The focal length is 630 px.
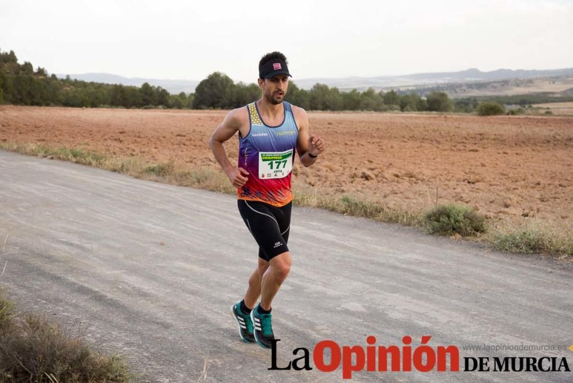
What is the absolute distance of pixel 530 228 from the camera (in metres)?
8.89

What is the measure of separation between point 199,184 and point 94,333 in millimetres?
9362

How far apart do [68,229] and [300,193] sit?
524cm

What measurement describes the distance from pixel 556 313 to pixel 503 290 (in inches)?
32.3

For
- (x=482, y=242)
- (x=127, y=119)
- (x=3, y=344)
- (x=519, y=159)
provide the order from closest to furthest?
(x=3, y=344) < (x=482, y=242) < (x=519, y=159) < (x=127, y=119)

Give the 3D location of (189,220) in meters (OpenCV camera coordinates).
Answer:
(-1.61, 0.48, 10.48)

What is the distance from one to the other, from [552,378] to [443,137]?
29.2 m

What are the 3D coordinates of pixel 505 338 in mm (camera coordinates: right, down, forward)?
(1847, 1239, 5316)

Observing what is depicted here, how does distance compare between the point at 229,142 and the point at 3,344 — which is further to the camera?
the point at 229,142

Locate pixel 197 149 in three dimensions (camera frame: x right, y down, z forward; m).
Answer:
(-3.54, -1.68, 25.00)

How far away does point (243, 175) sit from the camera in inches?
194

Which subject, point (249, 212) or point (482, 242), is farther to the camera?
point (482, 242)

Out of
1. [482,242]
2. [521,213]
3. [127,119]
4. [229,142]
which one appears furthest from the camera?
[127,119]

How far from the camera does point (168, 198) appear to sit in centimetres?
1255

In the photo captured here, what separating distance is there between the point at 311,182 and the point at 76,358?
40.6 ft

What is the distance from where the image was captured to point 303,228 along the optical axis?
10078mm

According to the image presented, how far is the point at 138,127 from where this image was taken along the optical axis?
3619 centimetres

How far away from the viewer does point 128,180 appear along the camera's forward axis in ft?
49.4

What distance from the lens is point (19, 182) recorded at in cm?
1364

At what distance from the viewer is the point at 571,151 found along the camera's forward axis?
86.0ft

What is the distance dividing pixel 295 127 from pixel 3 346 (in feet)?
8.75

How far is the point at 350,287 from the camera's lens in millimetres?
6797

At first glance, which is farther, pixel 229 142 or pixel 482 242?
pixel 229 142
